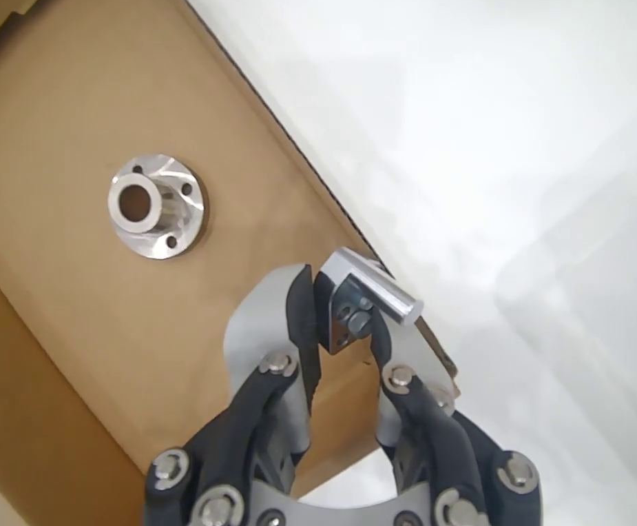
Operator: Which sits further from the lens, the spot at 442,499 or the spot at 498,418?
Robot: the spot at 498,418
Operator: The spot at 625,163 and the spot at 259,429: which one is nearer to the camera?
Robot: the spot at 259,429
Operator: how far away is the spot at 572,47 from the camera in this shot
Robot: approximately 0.167 metres
